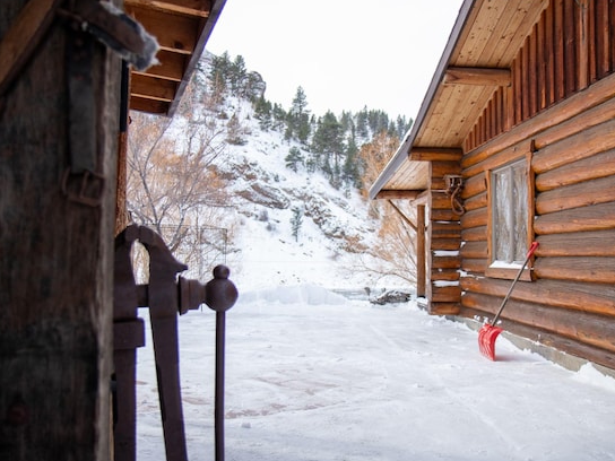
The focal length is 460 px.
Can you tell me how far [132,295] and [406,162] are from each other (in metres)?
8.56

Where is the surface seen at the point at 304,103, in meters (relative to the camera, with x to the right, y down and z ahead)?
(-0.34, -16.81, 61.02)

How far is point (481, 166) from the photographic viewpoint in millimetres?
7870

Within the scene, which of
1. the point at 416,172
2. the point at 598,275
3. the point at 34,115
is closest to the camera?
the point at 34,115

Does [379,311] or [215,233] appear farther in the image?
[215,233]

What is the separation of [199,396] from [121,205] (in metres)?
1.81

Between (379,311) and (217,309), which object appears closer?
(217,309)

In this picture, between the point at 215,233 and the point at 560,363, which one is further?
the point at 215,233

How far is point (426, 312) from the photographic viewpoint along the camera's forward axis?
10166 mm

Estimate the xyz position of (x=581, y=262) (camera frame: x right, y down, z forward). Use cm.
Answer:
(298, 35, 491)

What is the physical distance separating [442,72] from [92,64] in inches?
260

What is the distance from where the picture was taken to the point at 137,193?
40.2ft

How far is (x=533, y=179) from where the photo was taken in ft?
19.7

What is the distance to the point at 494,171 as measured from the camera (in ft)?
24.3

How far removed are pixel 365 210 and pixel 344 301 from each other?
129ft

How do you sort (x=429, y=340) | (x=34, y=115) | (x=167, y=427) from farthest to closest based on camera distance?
(x=429, y=340) → (x=167, y=427) → (x=34, y=115)

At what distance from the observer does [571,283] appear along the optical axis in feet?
16.8

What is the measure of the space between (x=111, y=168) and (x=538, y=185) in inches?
235

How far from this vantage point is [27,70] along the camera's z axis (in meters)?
1.01

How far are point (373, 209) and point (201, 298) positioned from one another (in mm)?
17861

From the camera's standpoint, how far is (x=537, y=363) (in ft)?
17.7

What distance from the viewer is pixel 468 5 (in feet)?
19.7

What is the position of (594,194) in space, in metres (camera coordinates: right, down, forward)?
(3.00, -0.37, 4.72)
